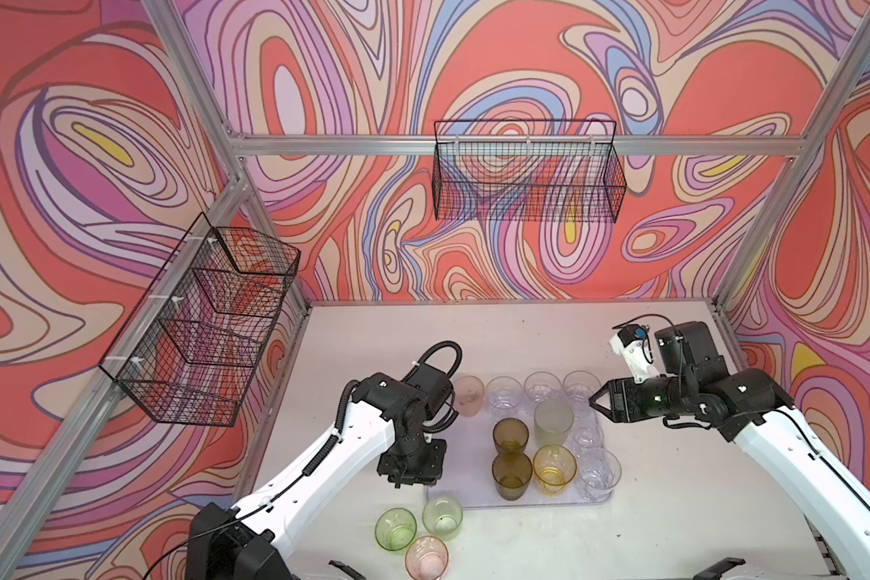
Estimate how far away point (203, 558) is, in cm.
41.2
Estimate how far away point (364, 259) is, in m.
1.164
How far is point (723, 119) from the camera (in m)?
0.900
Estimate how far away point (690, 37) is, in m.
0.792
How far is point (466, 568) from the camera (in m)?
0.819
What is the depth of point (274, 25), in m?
0.765
